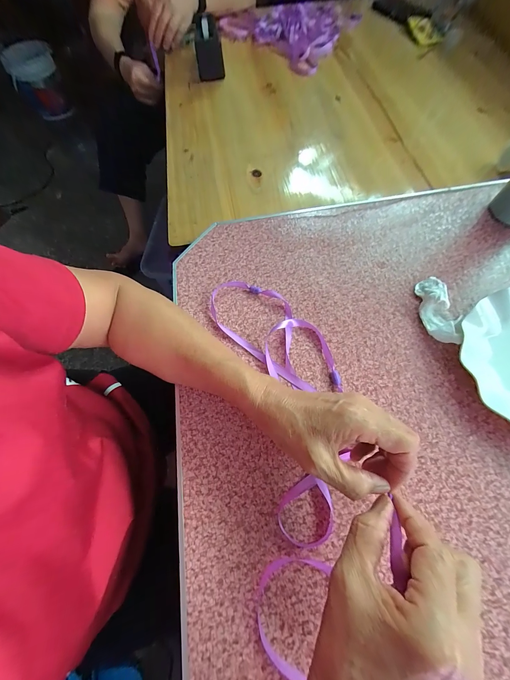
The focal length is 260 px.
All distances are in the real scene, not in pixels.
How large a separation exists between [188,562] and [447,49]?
105.4cm

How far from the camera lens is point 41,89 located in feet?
5.568

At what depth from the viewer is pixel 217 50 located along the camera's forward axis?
1.857 feet

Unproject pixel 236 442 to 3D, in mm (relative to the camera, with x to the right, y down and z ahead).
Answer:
(-20, 112, 283)

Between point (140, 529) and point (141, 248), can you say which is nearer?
point (140, 529)

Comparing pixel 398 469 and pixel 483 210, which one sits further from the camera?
pixel 483 210

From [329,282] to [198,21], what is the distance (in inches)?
27.75

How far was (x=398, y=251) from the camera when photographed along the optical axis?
367mm

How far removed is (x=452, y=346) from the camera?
31.0cm

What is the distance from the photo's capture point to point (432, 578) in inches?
5.96

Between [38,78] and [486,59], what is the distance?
2429mm

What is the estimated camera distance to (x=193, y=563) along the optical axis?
0.242 meters

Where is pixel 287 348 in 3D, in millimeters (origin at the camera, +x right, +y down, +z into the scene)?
(41, 11, 322)

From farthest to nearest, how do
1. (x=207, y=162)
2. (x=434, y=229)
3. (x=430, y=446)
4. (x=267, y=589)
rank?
(x=207, y=162), (x=434, y=229), (x=430, y=446), (x=267, y=589)

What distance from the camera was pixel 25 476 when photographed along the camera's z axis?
0.175 meters

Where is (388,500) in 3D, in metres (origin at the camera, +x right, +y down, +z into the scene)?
(0.102, 0.122, 0.197)

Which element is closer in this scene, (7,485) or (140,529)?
(7,485)

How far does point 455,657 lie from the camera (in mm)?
130

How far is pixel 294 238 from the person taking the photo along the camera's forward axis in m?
0.387

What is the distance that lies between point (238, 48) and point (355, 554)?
954 mm

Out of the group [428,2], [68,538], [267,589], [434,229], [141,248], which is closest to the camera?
[68,538]

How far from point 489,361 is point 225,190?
18.93 inches

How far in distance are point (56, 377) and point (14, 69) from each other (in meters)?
2.689
